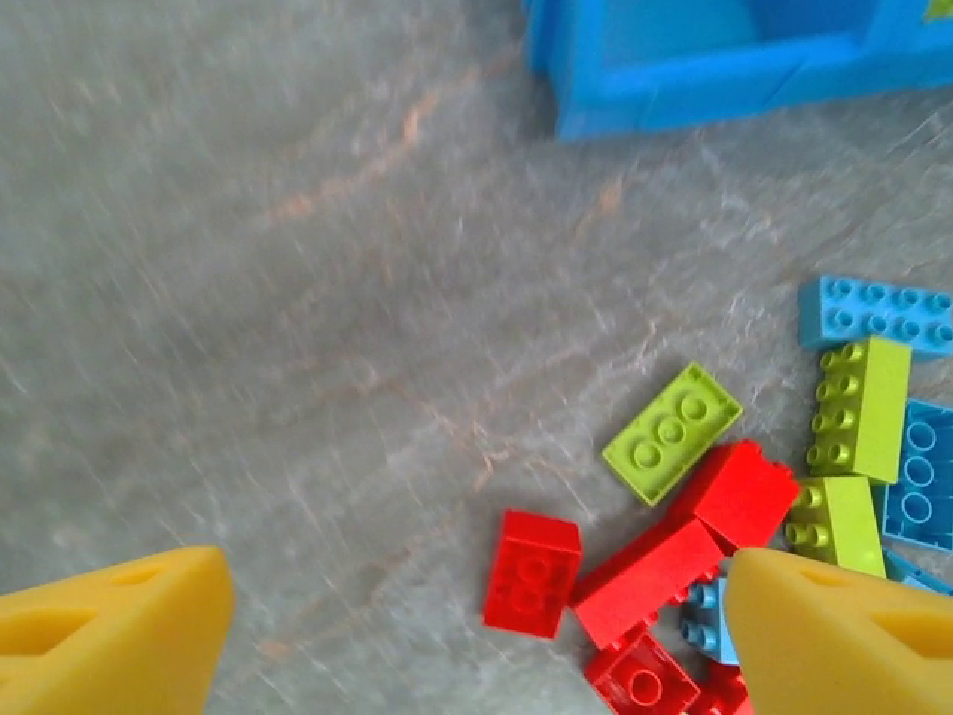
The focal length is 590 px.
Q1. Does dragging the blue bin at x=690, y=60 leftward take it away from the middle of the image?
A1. No

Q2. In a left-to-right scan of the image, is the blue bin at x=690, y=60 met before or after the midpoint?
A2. After

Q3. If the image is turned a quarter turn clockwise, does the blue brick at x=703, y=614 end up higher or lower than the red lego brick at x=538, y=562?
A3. Lower

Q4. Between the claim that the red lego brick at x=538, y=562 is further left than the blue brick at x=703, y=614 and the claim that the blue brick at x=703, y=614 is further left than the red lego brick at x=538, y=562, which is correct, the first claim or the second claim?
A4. The first claim

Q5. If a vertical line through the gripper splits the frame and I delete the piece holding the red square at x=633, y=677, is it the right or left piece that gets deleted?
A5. Right

